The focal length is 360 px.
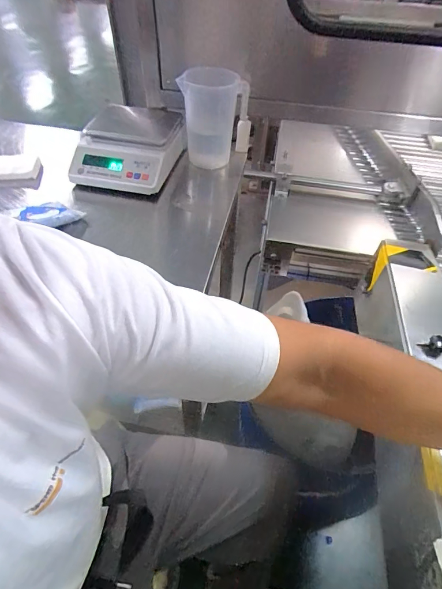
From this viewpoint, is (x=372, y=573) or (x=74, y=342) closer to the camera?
(x=74, y=342)

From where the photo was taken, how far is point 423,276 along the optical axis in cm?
58.1

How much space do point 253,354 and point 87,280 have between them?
134mm

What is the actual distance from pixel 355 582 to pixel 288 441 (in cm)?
43.6

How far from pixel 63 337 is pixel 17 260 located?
52 mm

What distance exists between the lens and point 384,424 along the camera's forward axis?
33.6 cm

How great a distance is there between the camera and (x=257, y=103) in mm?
756

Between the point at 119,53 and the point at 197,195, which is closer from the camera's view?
the point at 197,195

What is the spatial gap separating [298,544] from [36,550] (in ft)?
3.459

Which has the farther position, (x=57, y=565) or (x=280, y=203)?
(x=280, y=203)

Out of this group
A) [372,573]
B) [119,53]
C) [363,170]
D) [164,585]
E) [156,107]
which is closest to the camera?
[164,585]

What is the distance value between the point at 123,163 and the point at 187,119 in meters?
0.160

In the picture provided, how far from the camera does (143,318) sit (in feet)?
0.798

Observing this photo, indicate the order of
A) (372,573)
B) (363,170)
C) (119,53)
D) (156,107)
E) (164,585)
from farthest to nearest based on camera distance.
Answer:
(119,53) > (372,573) > (363,170) > (156,107) > (164,585)

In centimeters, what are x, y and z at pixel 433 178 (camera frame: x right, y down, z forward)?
(50.6, -27.5, 85.5)

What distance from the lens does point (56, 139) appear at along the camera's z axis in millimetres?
781

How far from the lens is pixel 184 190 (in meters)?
0.720

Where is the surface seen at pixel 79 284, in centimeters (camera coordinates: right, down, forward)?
(-8.6, -0.6, 22.0)

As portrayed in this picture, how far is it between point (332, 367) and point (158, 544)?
0.419 metres

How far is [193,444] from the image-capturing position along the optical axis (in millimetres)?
638

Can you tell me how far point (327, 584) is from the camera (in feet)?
3.141

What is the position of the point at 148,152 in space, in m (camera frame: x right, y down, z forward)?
(-0.141, -0.277, 0.700)

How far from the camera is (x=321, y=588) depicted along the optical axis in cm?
94.7
